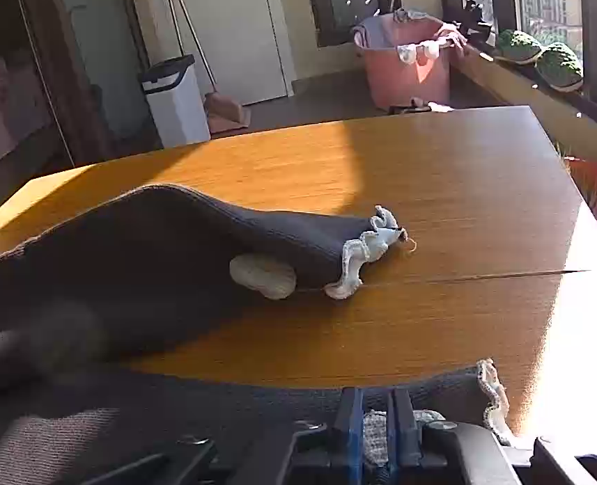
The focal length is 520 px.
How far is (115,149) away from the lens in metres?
2.374

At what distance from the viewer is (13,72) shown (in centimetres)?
211.0

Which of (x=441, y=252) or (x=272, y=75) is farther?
(x=272, y=75)

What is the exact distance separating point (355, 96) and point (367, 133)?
2.048 m

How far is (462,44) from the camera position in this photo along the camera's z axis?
2021 millimetres

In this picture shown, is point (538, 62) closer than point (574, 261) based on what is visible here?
No

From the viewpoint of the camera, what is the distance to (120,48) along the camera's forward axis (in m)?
2.422

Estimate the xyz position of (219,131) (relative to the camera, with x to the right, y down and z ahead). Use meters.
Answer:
(-0.380, -0.524, 2.435)

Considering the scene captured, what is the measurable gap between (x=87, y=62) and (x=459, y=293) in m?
2.342

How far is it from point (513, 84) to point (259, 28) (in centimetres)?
137.5

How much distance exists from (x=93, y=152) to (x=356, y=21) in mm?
1490

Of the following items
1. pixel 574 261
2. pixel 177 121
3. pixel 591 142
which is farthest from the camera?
pixel 177 121

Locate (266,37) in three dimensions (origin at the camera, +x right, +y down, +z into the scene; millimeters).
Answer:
(-186, -1049, 2540)

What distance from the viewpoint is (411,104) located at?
189.1cm

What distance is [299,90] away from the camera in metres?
2.694

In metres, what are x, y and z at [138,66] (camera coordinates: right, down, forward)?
(-0.850, -0.920, 2.548)

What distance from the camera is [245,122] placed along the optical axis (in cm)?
245.4

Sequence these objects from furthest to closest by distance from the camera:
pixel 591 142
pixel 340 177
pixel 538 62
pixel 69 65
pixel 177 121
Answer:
pixel 177 121, pixel 69 65, pixel 538 62, pixel 591 142, pixel 340 177

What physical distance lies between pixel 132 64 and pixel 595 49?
215.7cm

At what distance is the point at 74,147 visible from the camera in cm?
180.2

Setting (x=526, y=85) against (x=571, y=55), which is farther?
(x=526, y=85)

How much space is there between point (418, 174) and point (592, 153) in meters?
1.077

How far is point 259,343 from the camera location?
10.06 inches
